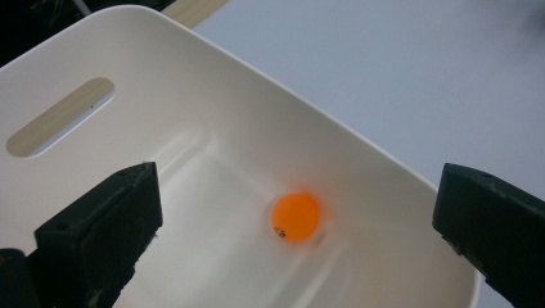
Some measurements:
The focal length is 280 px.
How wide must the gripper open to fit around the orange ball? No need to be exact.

0.04 meters

